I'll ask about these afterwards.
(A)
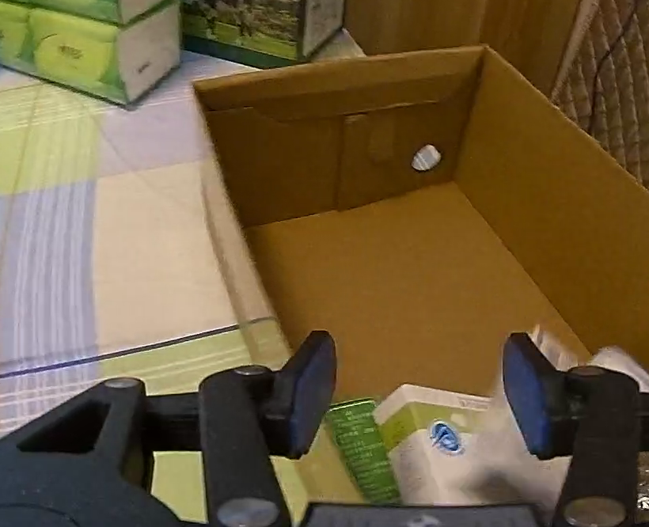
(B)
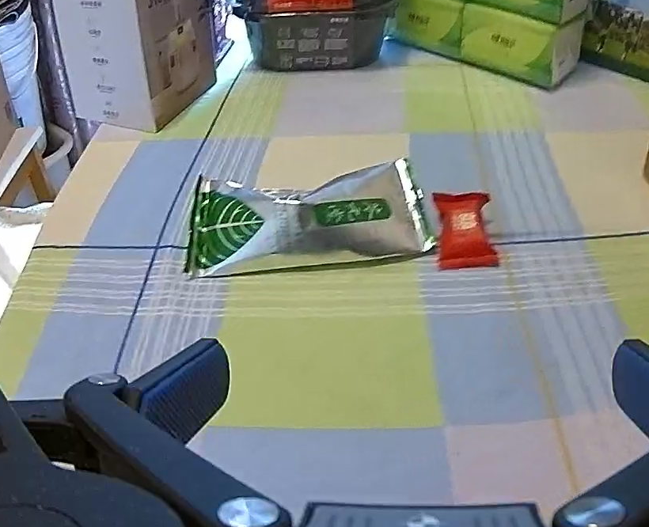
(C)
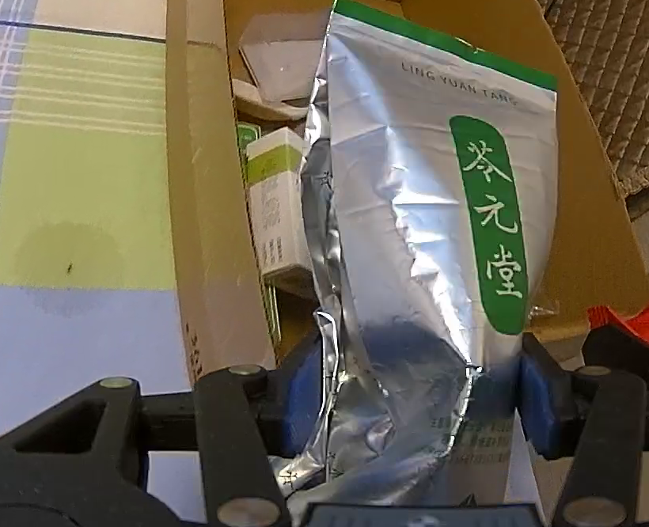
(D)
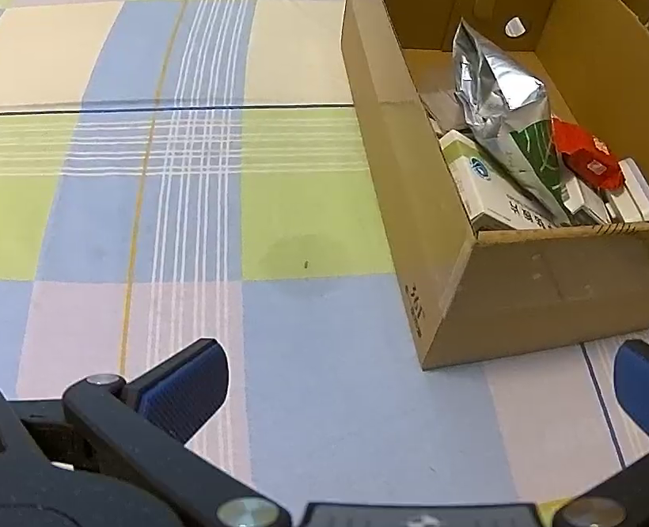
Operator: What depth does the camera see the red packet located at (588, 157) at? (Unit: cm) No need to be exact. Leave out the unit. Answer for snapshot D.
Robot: 36
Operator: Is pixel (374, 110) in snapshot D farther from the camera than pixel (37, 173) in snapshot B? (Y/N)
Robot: N.
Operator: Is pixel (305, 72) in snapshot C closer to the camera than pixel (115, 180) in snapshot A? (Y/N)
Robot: Y.
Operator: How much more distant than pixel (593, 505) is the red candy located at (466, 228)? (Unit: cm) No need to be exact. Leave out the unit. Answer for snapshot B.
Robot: 39
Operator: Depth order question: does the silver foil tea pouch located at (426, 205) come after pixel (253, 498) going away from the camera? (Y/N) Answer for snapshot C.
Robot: Y.
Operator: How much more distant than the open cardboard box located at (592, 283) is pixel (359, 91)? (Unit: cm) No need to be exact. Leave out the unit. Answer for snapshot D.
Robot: 16
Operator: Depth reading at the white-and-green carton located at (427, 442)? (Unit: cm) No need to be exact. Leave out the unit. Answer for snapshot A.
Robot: 24
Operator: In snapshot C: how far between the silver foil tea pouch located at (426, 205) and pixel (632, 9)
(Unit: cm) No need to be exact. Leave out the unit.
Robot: 75
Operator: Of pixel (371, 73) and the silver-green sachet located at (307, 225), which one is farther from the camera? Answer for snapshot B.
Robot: pixel (371, 73)
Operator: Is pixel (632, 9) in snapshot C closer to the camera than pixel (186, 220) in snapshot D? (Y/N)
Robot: N.
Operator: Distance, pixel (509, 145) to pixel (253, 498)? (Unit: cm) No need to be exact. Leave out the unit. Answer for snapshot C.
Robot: 12
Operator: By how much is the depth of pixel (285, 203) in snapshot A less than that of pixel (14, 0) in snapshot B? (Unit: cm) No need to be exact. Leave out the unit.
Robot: 86
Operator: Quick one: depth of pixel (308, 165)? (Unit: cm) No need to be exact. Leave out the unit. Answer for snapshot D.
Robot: 45
